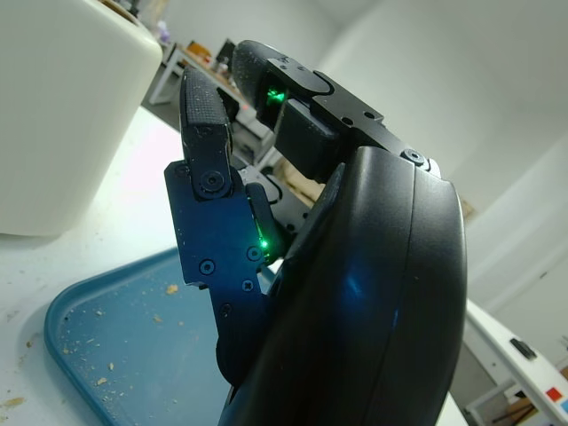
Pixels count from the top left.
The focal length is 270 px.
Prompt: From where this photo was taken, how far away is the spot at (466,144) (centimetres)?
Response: Maybe 298.0 cm.

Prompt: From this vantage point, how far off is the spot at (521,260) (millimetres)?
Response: Somewhere near 2639 mm.

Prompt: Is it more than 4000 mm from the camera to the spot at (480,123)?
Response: No.

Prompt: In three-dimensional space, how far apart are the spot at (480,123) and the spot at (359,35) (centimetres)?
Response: That's roughly 163.8 cm.

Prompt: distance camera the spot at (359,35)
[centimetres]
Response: It's roughly 260.3 cm from the lens.

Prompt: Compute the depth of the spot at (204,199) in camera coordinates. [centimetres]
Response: It's roughly 7.7 cm from the lens.

